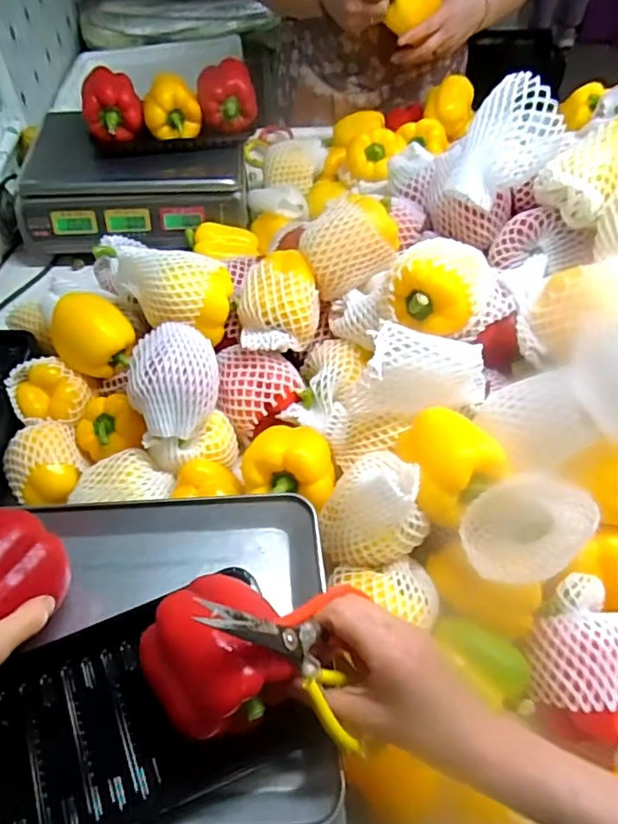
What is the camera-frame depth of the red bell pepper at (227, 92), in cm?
83.7
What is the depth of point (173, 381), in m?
0.526
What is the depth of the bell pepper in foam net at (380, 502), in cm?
49.2
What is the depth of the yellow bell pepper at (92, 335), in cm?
61.7
